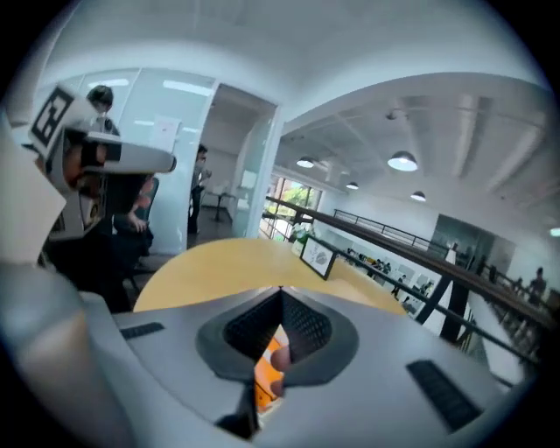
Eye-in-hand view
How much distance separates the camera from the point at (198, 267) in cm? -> 42cm.
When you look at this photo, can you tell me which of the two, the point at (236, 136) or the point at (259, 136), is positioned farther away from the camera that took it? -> The point at (236, 136).
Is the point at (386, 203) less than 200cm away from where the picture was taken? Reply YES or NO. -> NO.
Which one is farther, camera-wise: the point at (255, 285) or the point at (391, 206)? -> The point at (391, 206).
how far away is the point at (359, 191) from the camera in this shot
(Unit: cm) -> 521cm.
